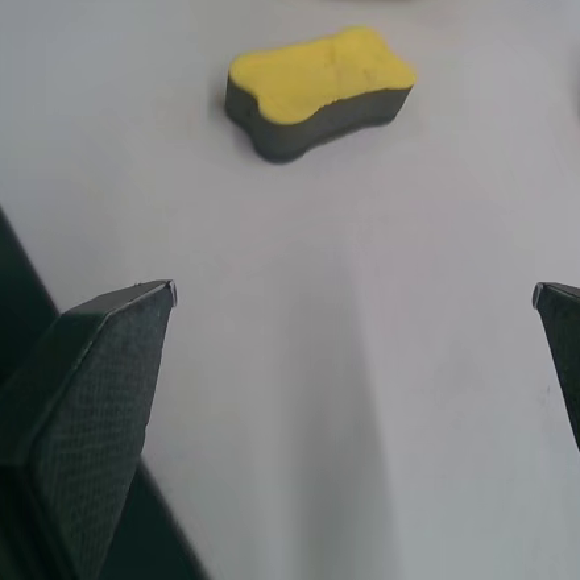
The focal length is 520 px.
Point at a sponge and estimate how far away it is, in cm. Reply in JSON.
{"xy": [299, 95], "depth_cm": 19.8}
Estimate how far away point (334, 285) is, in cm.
19.4
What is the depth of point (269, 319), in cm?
18.1
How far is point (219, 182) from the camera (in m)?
0.205
